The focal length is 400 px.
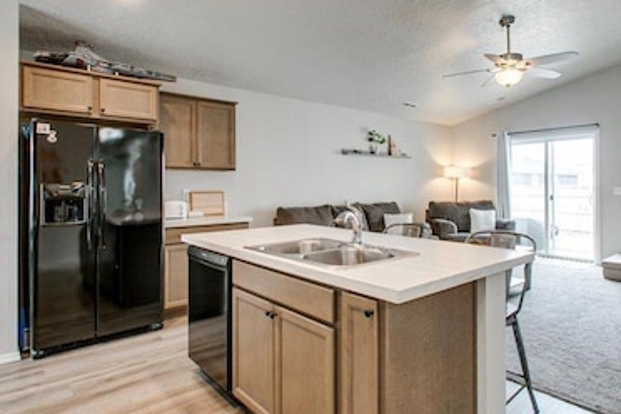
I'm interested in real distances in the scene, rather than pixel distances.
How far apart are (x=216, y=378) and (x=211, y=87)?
339cm

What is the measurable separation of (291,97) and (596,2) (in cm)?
364

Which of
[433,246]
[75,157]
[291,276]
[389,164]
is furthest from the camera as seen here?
[389,164]

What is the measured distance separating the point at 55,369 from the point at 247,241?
1.71 m

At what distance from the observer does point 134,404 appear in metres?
2.56

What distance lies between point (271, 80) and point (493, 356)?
4.02 metres

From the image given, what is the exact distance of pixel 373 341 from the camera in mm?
1445

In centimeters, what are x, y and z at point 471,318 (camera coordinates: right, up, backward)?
(72, -49, -175)

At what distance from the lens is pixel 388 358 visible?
4.69ft

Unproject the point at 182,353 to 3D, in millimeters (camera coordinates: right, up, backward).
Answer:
(-934, -1095, -3265)

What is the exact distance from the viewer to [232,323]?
7.83ft

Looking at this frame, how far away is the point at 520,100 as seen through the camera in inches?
255

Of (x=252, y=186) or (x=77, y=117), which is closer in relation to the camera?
(x=77, y=117)

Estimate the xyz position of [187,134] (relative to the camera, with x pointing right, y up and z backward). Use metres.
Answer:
(-1.27, 0.78, -4.44)

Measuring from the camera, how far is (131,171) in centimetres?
344

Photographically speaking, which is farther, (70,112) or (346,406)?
(70,112)

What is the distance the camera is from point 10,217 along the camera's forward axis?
3220mm

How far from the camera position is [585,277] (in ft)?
16.6

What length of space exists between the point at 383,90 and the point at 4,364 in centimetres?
479

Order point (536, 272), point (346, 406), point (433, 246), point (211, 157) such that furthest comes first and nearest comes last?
point (536, 272) > point (211, 157) > point (433, 246) > point (346, 406)

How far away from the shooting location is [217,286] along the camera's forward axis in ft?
8.23

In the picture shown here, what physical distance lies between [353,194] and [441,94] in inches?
81.0

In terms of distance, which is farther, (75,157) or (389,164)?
(389,164)
